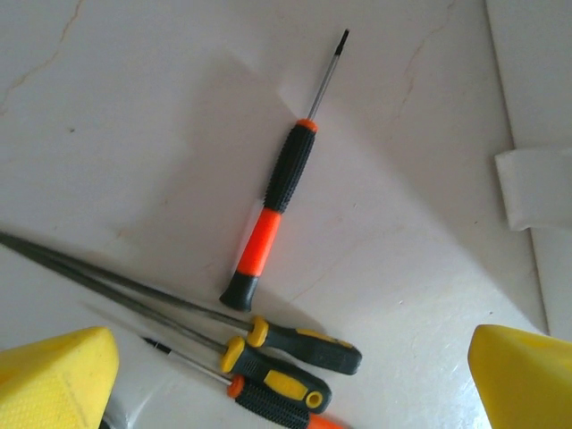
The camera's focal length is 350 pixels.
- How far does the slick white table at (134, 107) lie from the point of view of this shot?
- 15.2 centimetres
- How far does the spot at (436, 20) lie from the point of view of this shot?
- 19.3 centimetres
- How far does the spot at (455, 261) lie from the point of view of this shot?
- 21.2 centimetres
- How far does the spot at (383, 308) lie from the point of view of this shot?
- 19.9 centimetres
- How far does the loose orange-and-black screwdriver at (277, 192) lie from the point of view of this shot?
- 16.4 centimetres
